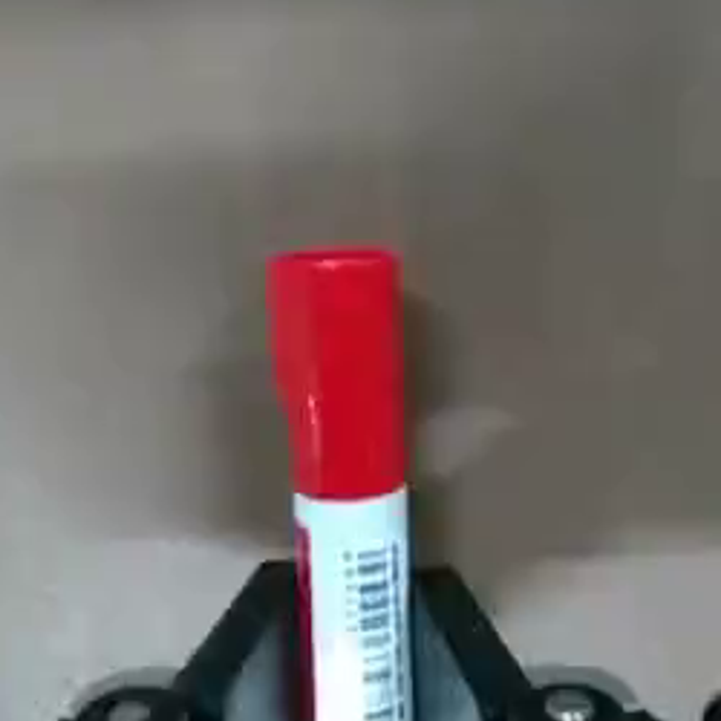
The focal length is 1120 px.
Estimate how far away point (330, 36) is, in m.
0.156
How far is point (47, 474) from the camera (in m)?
0.162
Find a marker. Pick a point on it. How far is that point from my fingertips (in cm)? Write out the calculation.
Where the fingertips would meet: at (369, 612), depth: about 15.6 cm
Marker: at (333, 301), depth: about 13.6 cm
Forward = object depth - fingertip depth = 13.6 - 15.6 = -2.0 cm
Right of the fingertips: about -0.3 cm
Down from the fingertips: about -4.5 cm
Straight-line distance = sqrt(forward^2 + right^2 + down^2) = sqrt((-2.0)^2 + (-0.3)^2 + (-4.5)^2) = 4.9 cm
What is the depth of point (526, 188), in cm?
15.6
